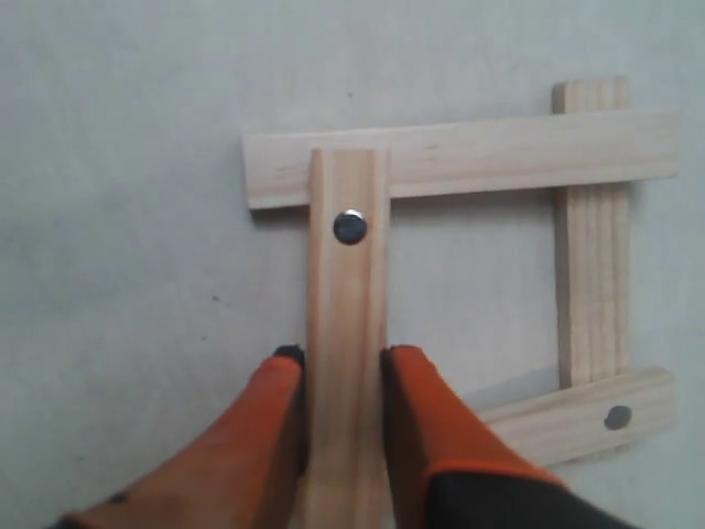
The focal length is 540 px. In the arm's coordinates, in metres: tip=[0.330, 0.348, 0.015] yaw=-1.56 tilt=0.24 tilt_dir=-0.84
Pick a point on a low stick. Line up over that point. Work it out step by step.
Low stick: pixel (584, 417)
Going straight down, the gripper lands at: (348, 386)
Error right in the image: about 0.071 m
Error up in the image: about -0.022 m
Image right, in the arm's axes = (cos(yaw), sin(yaw)) = (cos(-1.56), sin(-1.56)) = (0.011, -1.000)
Image up, in the arm's axes = (-sin(yaw), cos(yaw)) = (1.000, 0.011)
Move = error right * image right + error up * image up = 0.071 * (0.011, -1.000) + (-0.022) * (1.000, 0.011) = (-0.021, -0.071) m
New position = tip + move = (0.330, 0.348) + (-0.021, -0.071) = (0.309, 0.277) m
Length of the move = sqrt((-0.021)^2 + (-0.071)^2) = 0.074 m
Lined up already (within 0.02 m)? 0.074 >= 0.02, so no
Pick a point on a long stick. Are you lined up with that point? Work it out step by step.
Long stick: pixel (474, 154)
Going straight down, the gripper lands at: (348, 386)
Error right in the image: about 0.032 m
Error up in the image: about 0.051 m
Image right, in the arm's axes = (cos(yaw), sin(yaw)) = (cos(-1.56), sin(-1.56)) = (0.011, -1.000)
Image up, in the arm's axes = (-sin(yaw), cos(yaw)) = (1.000, 0.011)
Move = error right * image right + error up * image up = 0.032 * (0.011, -1.000) + 0.051 * (1.000, 0.011) = (0.051, -0.031) m
New position = tip + move = (0.330, 0.348) + (0.051, -0.031) = (0.381, 0.317) m
Length of the move = sqrt(0.051^2 + (-0.031)^2) = 0.060 m
Lined up (within 0.02 m)? 0.060 >= 0.02, so no
